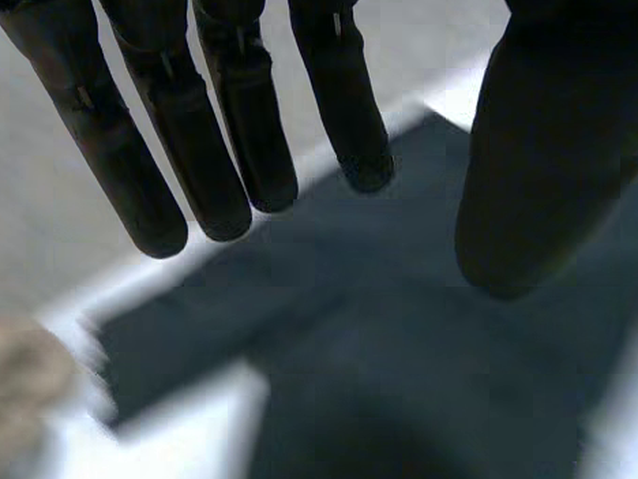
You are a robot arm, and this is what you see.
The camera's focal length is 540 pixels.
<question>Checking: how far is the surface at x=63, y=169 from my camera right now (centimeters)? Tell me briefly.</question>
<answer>From where the picture was taken, the surface at x=63, y=169 is about 63.9 centimeters away.</answer>
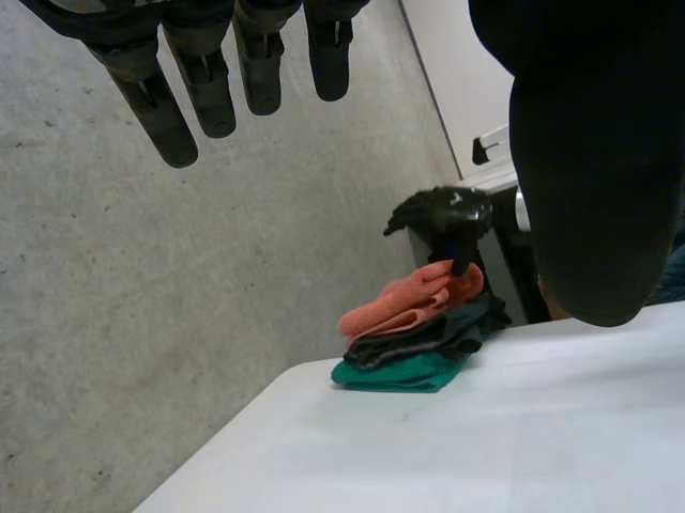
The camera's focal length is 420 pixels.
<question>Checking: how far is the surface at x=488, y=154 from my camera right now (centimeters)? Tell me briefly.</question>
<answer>From where the picture was taken, the surface at x=488, y=154 is about 186.3 centimeters away.</answer>
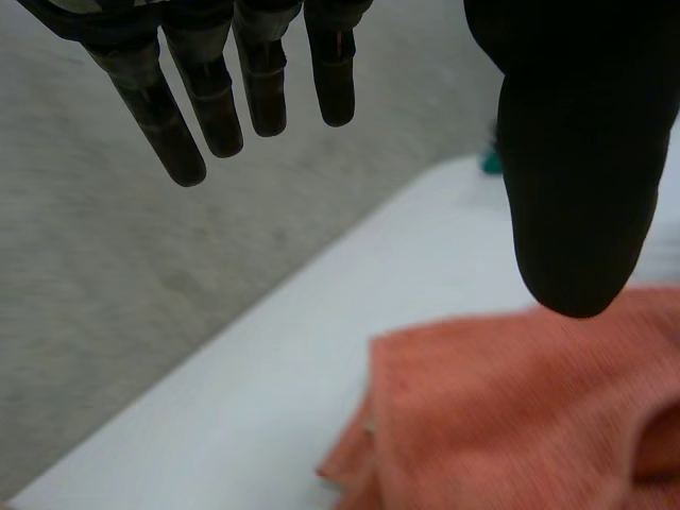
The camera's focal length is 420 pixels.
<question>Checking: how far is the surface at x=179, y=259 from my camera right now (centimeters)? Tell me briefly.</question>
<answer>From where the picture was taken, the surface at x=179, y=259 is about 62.4 centimeters away.</answer>
